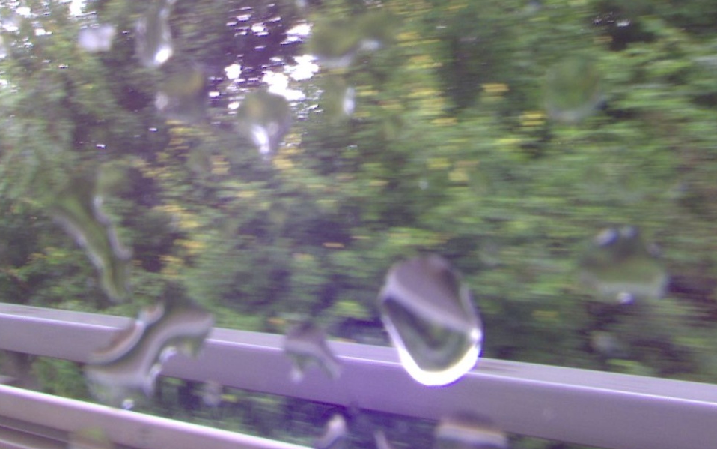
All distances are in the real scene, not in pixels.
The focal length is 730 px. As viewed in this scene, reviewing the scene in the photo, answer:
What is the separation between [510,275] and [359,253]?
2.91 feet

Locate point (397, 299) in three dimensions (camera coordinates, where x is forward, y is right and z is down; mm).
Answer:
(4303, 212, 410)

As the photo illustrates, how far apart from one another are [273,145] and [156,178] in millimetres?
1662

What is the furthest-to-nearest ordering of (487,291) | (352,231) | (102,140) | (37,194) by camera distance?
1. (102,140)
2. (37,194)
3. (352,231)
4. (487,291)

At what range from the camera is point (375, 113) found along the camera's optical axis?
16.3 feet

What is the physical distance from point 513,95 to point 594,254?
56.3 inches

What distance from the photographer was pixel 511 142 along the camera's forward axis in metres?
4.47

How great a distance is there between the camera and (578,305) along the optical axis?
4304 mm

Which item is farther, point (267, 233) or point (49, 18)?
point (49, 18)

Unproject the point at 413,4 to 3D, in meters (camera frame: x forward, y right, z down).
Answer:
(5.02, 0.37, -1.44)

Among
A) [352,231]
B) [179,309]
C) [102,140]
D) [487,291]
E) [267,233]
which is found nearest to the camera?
[487,291]

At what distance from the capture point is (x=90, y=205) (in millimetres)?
5254

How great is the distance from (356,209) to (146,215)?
2276 millimetres

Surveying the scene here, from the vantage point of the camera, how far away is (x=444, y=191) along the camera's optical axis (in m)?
4.26

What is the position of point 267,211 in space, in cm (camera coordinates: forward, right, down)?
(427, -53, -7)

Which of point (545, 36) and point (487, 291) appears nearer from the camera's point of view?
point (487, 291)

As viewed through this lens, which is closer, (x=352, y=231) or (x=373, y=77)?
(x=352, y=231)

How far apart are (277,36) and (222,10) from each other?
1078 millimetres

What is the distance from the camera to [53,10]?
6055 millimetres

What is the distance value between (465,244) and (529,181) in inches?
26.4

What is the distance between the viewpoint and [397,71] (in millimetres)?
4890

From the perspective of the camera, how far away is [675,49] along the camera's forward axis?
601cm

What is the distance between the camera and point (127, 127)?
5.83 metres
